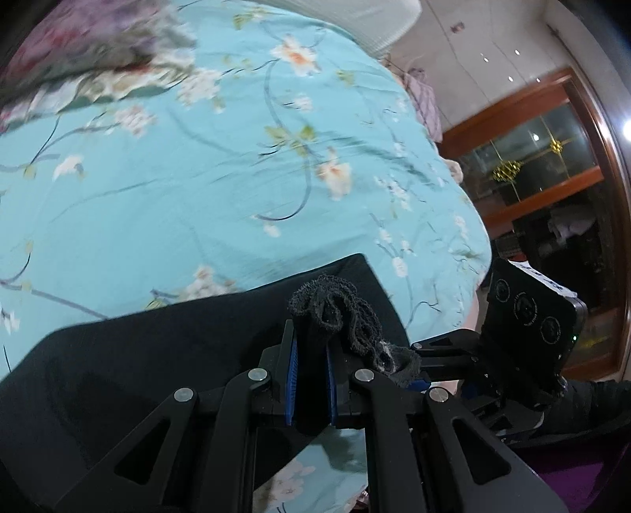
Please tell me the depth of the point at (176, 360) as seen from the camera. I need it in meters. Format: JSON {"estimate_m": 0.119}
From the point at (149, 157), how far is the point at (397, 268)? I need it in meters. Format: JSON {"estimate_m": 0.295}
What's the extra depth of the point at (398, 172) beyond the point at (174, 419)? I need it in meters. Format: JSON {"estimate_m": 0.327}
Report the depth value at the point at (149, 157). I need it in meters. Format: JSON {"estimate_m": 0.156}
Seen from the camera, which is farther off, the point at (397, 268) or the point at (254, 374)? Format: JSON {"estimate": "point at (397, 268)"}
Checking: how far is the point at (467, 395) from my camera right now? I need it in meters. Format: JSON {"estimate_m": 0.147}
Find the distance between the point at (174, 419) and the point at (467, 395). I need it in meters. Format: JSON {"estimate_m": 0.202}
